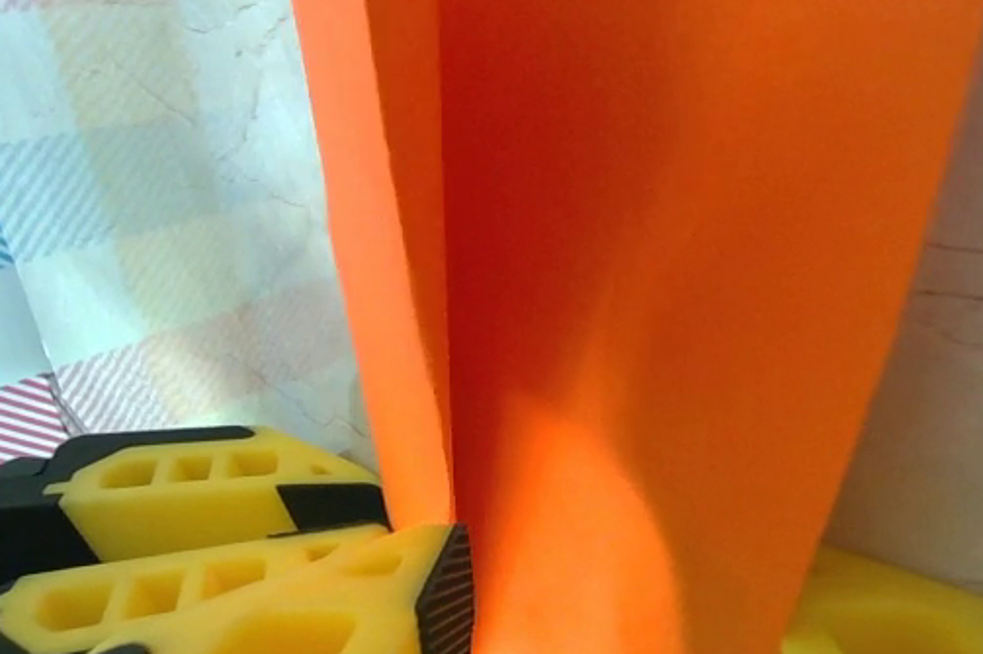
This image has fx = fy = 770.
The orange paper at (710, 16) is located 2.5 in from the end effector's fingertips.
